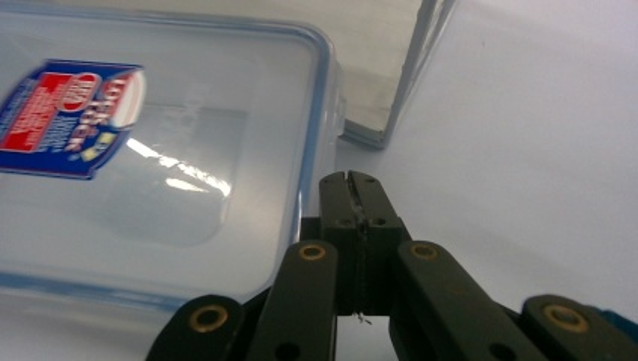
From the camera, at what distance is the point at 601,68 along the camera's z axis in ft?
0.713

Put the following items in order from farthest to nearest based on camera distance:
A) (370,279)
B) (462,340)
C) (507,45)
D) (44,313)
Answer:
(507,45) → (44,313) → (370,279) → (462,340)

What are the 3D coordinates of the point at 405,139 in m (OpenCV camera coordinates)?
(0.052, -0.025, 0.196)

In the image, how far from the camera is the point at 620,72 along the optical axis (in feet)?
0.707

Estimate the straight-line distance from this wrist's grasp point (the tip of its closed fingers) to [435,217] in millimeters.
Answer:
83

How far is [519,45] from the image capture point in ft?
0.745

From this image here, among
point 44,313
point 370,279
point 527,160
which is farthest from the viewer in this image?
point 527,160

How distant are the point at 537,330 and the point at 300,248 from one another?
1.81 inches

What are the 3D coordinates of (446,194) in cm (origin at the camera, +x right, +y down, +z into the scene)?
(7.0, 0.8, 18.0)

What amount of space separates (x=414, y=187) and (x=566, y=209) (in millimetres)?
81

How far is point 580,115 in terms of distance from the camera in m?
0.202

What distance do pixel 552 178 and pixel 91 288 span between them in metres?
0.249

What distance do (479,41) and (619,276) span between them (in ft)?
0.540

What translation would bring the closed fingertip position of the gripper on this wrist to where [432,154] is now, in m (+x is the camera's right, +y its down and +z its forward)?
(0.058, -0.022, 0.079)

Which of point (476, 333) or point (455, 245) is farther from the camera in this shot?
point (455, 245)

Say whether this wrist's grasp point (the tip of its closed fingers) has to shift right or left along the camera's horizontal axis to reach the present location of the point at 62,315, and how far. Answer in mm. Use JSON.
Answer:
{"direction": "left", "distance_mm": 130}

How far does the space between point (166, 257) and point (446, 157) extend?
0.527ft

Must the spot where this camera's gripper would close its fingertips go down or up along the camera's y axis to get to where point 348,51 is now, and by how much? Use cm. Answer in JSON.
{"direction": "up", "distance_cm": 8.8}

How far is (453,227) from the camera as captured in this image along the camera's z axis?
0.172m

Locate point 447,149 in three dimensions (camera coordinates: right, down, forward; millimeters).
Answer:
(76, -18, 192)

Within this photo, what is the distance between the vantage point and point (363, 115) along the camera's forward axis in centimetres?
18.6

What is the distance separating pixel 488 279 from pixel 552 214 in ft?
0.176

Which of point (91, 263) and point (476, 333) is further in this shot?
point (91, 263)

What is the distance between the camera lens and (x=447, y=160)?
0.189 metres

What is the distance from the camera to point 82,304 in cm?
15.3

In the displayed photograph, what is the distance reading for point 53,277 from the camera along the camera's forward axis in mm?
161
